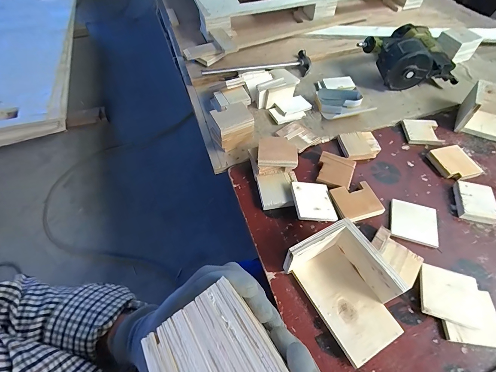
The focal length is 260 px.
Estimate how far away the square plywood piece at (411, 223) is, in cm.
55.3
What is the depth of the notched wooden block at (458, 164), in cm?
65.0
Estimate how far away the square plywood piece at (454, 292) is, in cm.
46.4
